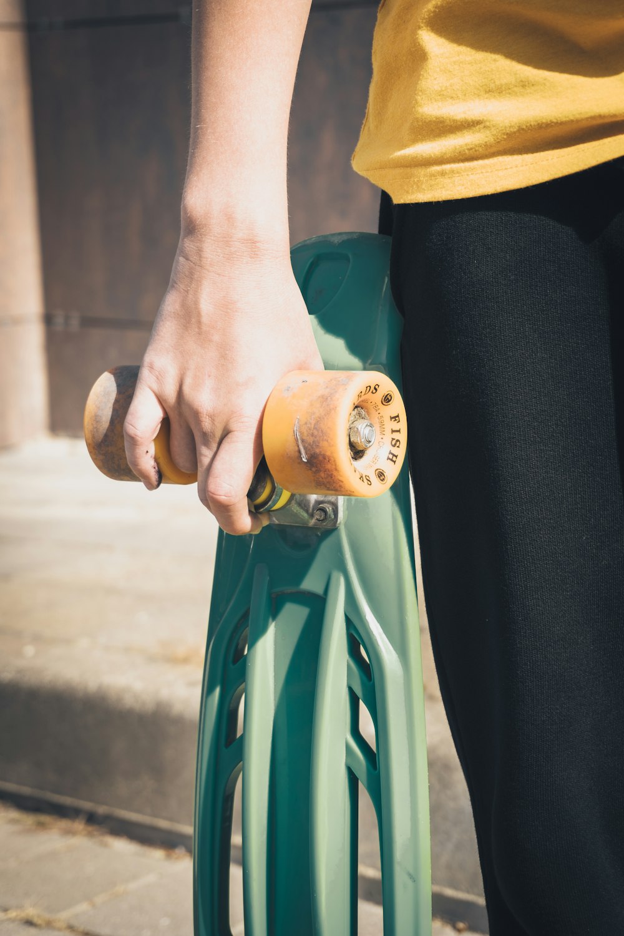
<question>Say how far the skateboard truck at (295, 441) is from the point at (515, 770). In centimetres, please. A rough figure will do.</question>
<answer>About 18 cm.</answer>
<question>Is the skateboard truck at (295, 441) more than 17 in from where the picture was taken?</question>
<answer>Yes.</answer>
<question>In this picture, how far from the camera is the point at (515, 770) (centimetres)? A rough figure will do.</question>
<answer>I'd estimate 70 cm.</answer>
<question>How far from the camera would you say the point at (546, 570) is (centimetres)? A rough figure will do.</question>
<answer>Around 70 cm.</answer>
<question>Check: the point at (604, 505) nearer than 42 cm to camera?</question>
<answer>No.</answer>
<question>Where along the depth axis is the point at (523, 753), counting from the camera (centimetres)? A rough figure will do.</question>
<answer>Roughly 69 cm.</answer>
